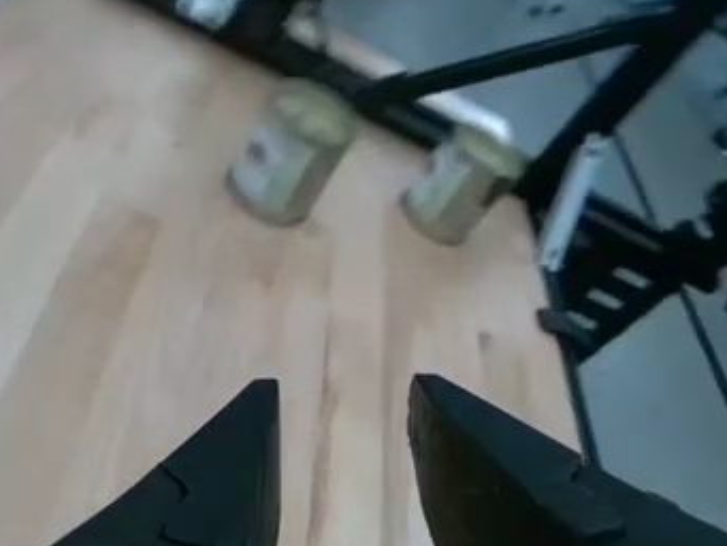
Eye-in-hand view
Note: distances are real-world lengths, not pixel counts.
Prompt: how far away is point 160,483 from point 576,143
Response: 77.3 cm

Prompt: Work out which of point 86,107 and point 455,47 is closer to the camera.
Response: Point 86,107

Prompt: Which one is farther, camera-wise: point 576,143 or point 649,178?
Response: Point 649,178

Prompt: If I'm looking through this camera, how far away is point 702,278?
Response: 89.9 cm

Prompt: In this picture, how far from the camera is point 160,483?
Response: 6.9 cm

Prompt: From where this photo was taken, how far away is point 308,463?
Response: 42.2 cm

